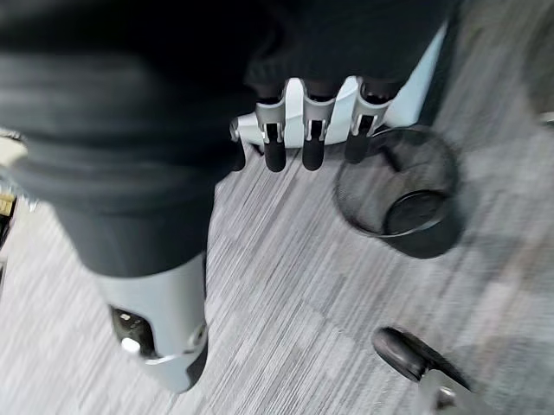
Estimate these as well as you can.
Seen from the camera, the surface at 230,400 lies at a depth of 78.8 centimeters.
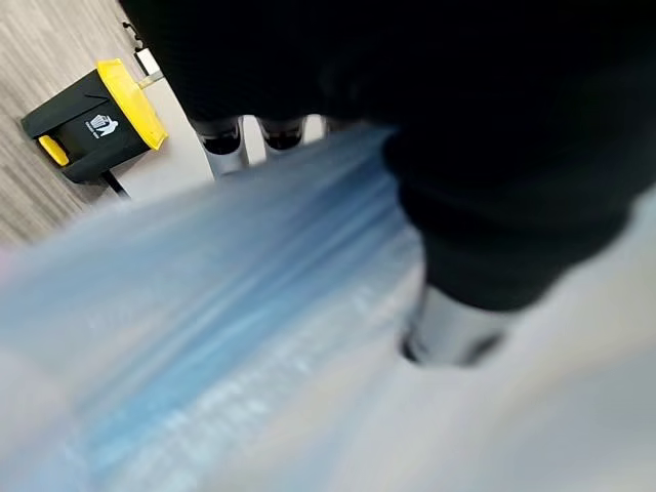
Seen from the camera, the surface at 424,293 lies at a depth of 6.6 centimeters.
